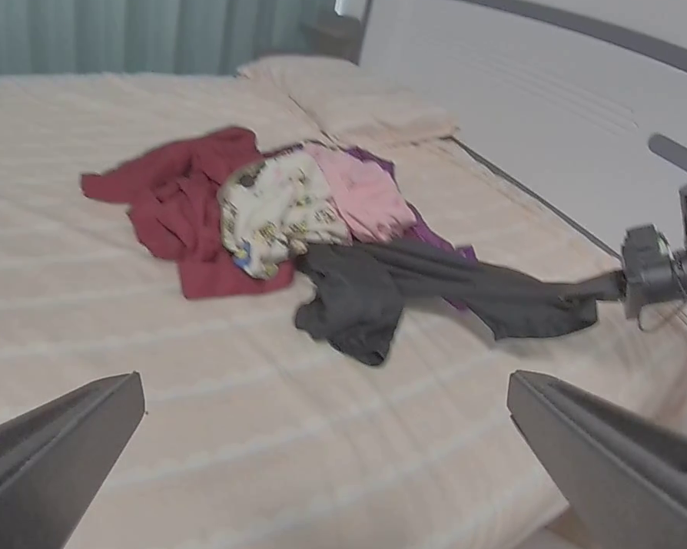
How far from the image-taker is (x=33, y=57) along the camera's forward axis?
3.746 ft

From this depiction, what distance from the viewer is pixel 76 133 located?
2.417ft

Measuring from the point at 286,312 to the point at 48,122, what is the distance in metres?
0.771

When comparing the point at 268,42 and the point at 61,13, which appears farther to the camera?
the point at 268,42

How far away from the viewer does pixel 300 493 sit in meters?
0.354

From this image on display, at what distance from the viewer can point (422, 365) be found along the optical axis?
1.645 ft

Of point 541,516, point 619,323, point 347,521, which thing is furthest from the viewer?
point 619,323

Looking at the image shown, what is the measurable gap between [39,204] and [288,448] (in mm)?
540

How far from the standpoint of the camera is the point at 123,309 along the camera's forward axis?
451 mm

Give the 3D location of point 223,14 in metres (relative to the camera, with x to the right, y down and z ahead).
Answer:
(-0.508, -1.075, 1.392)

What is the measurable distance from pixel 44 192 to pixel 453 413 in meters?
0.708

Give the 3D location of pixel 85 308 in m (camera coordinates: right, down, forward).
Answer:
(-0.310, 0.053, 0.436)

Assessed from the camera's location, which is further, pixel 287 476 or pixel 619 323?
pixel 619 323

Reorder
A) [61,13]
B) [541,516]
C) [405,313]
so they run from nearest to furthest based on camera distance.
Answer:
[541,516] → [405,313] → [61,13]

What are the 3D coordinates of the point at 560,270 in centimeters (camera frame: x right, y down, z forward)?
(42.1, 0.6, 73.2)

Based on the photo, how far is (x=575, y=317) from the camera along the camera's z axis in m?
0.457

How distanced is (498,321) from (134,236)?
0.520m

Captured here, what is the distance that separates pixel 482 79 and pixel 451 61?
142 millimetres

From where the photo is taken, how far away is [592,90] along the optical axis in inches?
28.65

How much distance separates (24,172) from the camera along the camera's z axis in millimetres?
590

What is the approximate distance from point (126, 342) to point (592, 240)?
2.952ft

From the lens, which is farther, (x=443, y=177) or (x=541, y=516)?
(x=443, y=177)

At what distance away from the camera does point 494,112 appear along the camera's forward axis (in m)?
0.962
